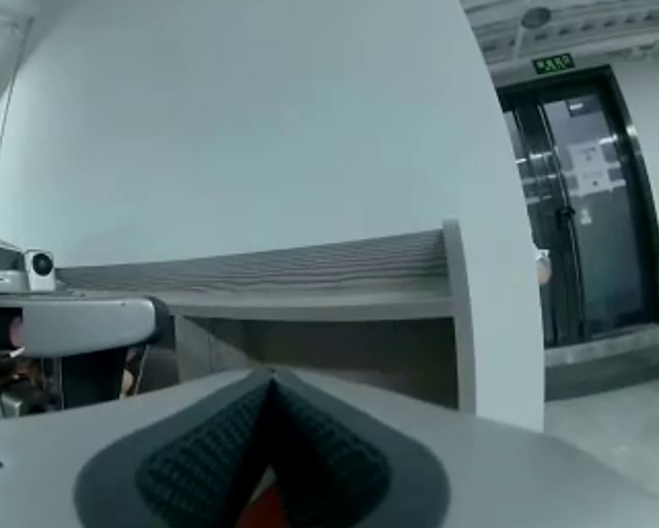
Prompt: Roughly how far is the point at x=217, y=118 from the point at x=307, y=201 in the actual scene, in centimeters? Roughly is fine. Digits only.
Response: 22

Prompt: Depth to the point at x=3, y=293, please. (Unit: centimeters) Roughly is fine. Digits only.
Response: 13

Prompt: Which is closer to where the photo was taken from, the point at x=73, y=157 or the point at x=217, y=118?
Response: point at x=217, y=118

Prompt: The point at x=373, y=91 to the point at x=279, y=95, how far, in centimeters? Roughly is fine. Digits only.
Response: 14

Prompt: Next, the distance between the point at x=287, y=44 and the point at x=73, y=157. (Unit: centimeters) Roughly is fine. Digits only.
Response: 67

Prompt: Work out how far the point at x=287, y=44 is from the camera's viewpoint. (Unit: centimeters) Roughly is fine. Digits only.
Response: 38

